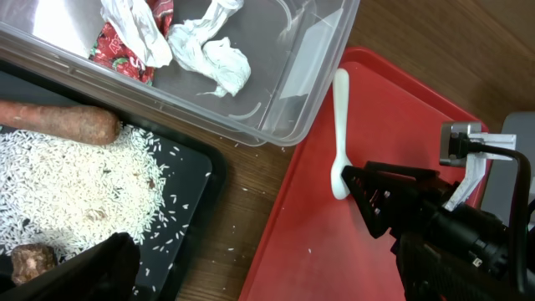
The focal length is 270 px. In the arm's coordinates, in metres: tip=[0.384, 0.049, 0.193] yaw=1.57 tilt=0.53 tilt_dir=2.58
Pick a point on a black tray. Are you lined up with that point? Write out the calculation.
Black tray: pixel (196, 172)
Where the gripper would land: (211, 180)
Offset right in the image ≈ -0.015 m
Offset up in the image ≈ 0.009 m
Image right, in the arm's axes = (cos(yaw), sin(yaw)) = (cos(1.57), sin(1.57)) = (0.001, 1.000)
Image up, in the arm's axes = (-sin(yaw), cos(yaw)) = (-1.000, 0.001)
Move = offset right × image right + offset up × image up = -0.015 × (0.001, 1.000) + 0.009 × (-1.000, 0.001) = (-0.009, -0.015) m
New position = tip + move = (0.384, 0.049) + (-0.009, -0.015) = (0.375, 0.034) m
Length of the move = √((-0.009)² + (-0.015)²) = 0.017 m
Lined up (within 0.02 m)? 0.017 < 0.02, so yes
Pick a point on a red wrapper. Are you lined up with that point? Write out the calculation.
Red wrapper: pixel (112, 54)
Where the gripper would land: (211, 180)
Offset right in the image ≈ -0.090 m
Offset up in the image ≈ 0.119 m
Image right, in the arm's axes = (cos(yaw), sin(yaw)) = (cos(1.57), sin(1.57)) = (0.001, 1.000)
Image up, in the arm's axes = (-sin(yaw), cos(yaw)) = (-1.000, 0.001)
Move = offset right × image right + offset up × image up = -0.090 × (0.001, 1.000) + 0.119 × (-1.000, 0.001) = (-0.119, -0.090) m
New position = tip + move = (0.384, 0.049) + (-0.119, -0.090) = (0.265, -0.041) m
Length of the move = √((-0.119)² + (-0.090)²) = 0.149 m
Lined up (within 0.02 m)? 0.149 ≥ 0.02, so no
